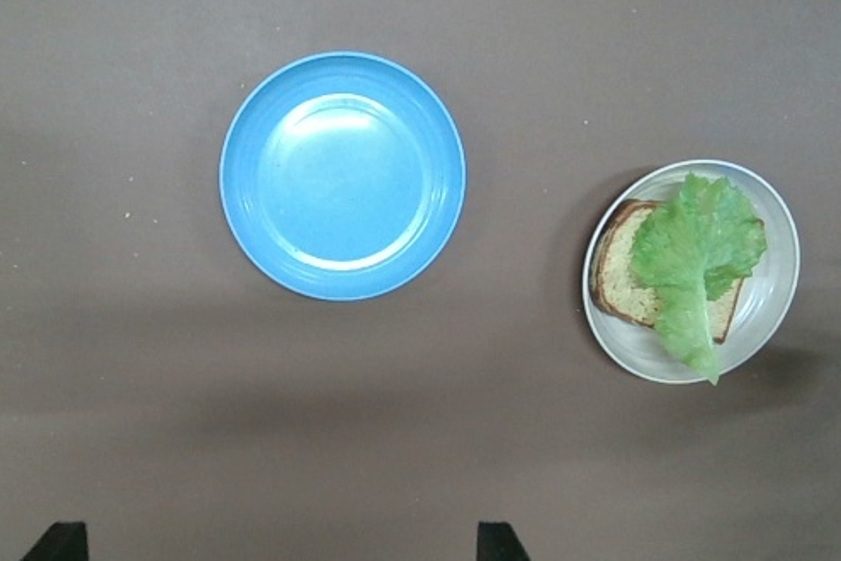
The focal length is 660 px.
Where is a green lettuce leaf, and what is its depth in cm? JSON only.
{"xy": [695, 247], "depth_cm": 54.4}
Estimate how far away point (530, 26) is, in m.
0.547
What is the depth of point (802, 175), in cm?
59.1
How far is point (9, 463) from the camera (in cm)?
58.0
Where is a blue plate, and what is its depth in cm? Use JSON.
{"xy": [342, 177], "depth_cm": 54.9}
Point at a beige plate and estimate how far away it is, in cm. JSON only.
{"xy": [780, 281], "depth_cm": 59.1}
